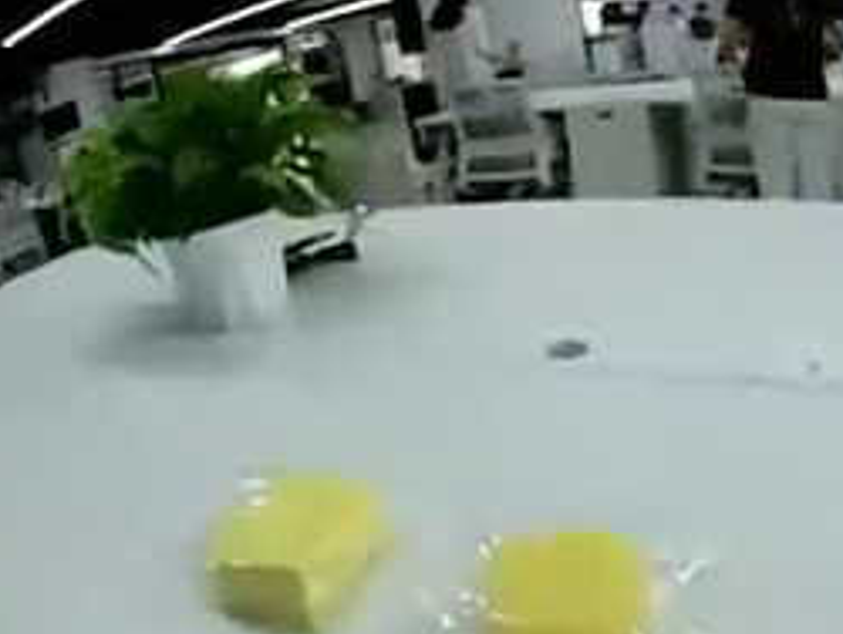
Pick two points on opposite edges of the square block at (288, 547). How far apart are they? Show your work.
Actual span: about 9.5 cm
Opposite edges: (216, 524), (373, 576)
Span in the image = sqrt((373 - 216)^2 + (576 - 524)^2) = 165 px
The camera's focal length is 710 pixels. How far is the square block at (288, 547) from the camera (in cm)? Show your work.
Depth = focal length * actual span / span in the image = 710 * 9.5 / 165 = 40.9 cm
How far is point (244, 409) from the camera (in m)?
0.644
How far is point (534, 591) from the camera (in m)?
0.309
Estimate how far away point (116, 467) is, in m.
0.593
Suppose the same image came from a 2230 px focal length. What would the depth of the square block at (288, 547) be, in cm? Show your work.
Depth = focal length * actual span / span in the image = 2230 * 9.5 / 165 = 128.4 cm
